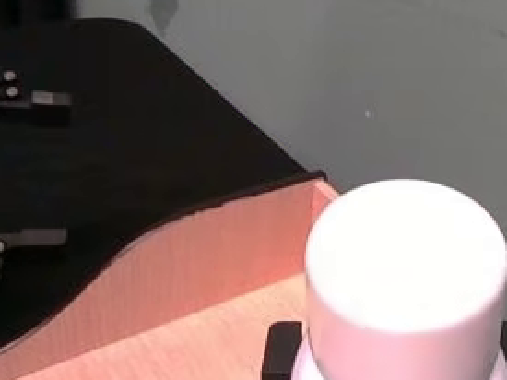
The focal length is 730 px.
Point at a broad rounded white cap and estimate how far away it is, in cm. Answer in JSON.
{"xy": [408, 257], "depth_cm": 12.3}
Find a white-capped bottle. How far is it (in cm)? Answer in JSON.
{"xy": [399, 379], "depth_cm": 11.8}
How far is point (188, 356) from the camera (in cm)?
30.0
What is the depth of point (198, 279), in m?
0.31
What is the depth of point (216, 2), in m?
0.67
